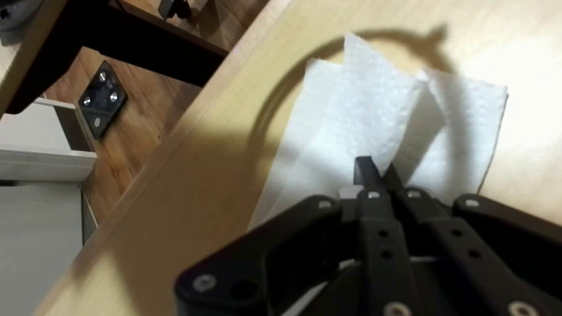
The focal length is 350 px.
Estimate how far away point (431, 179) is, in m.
0.163
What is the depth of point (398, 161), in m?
0.167
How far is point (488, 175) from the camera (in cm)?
15.8
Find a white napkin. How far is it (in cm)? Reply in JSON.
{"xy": [418, 121], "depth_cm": 16.5}
